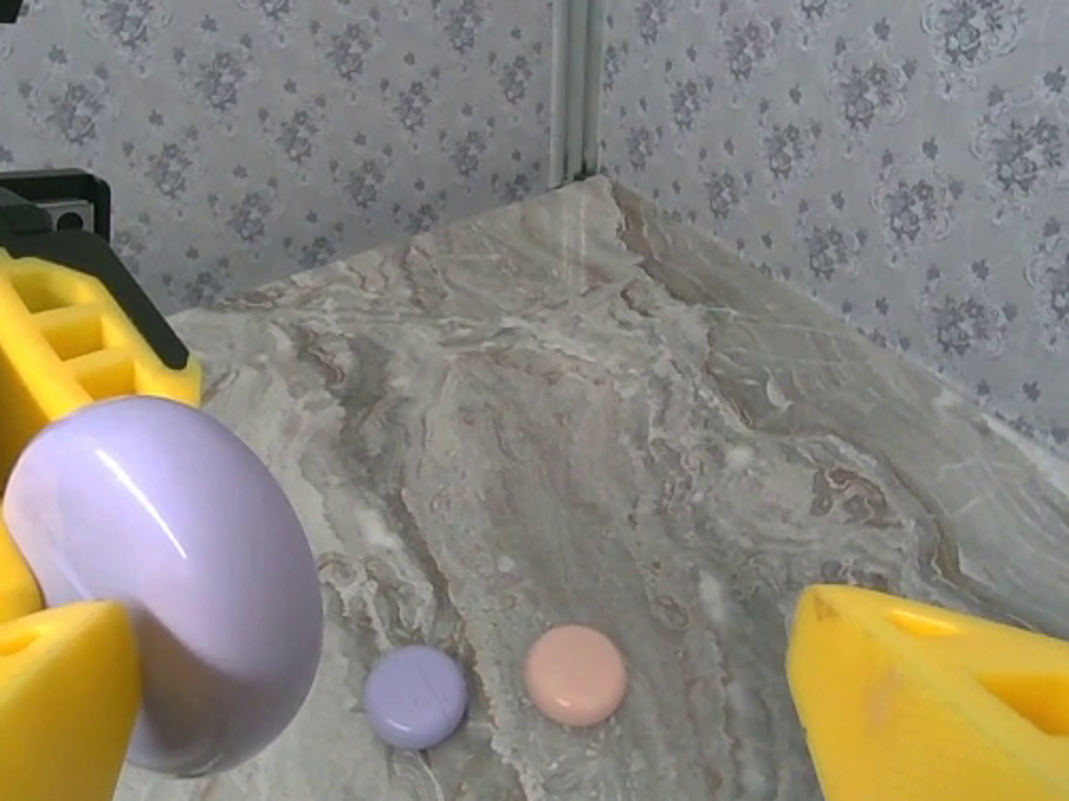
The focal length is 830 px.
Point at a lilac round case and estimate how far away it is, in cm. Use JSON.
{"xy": [137, 504], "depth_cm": 9.4}
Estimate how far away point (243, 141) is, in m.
0.724
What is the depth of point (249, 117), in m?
0.716
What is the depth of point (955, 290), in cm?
57.0
